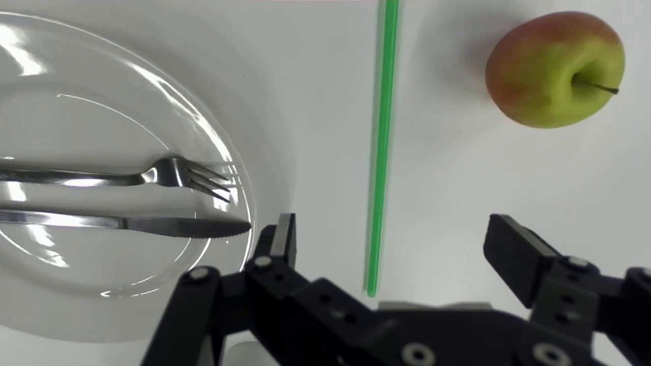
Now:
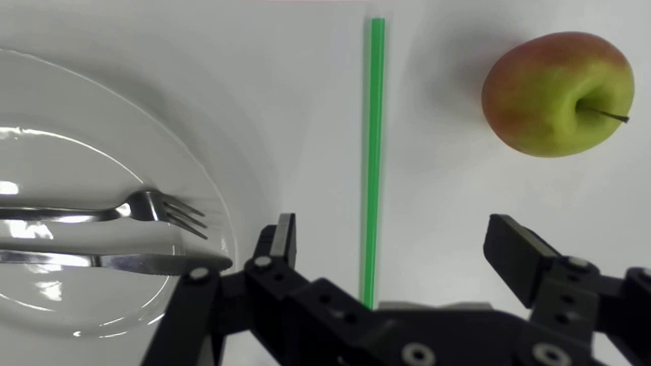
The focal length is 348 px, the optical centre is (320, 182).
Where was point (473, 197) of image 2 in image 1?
[474, 168]
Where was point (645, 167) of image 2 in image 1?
[631, 142]
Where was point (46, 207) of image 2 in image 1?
[75, 171]
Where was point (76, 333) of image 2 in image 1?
[104, 293]
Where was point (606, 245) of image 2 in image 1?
[593, 215]
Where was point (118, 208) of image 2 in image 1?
[143, 174]
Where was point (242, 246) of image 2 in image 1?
[258, 212]
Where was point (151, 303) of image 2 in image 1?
[172, 265]
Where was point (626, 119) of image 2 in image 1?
[617, 91]
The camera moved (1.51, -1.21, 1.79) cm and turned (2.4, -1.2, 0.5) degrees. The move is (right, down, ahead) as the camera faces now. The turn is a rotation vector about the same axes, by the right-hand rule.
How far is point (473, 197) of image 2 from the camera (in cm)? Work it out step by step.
Match in image 1: (474, 168)
Lens distortion: small
Without the rotation = (474, 168) rotated by (-2.4, 1.2, -0.5) degrees = (483, 181)
Disparity in y = 181 - 197 = -16 px
Pixels from centre = 181 - 182 = -1 px
Depth = (focal length * move down - pixels from centre * move ahead) / disparity = (348 * (-1.21) - (-1) * 1.79) / (-16) = (-421.08 - (-1.79)) / (-16) = -419.29 / (-16) = 26.2 cm
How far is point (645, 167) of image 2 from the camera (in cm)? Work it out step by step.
Match in image 1: (631, 142)
Lens distortion: small
Without the rotation = (631, 142) rotated by (-2.4, 1.2, -0.5) degrees = (643, 153)
Disparity in y = 153 - 167 = -14 px
Pixels from centre = 153 - 182 = -29 px
Depth = (focal length * move down - pixels from centre * move ahead) / disparity = (348 * (-1.21) - (-29) * 1.79) / (-14) = (-421.08 - (-51.91)) / (-14) = -369.17 / (-14) = 26.4 cm
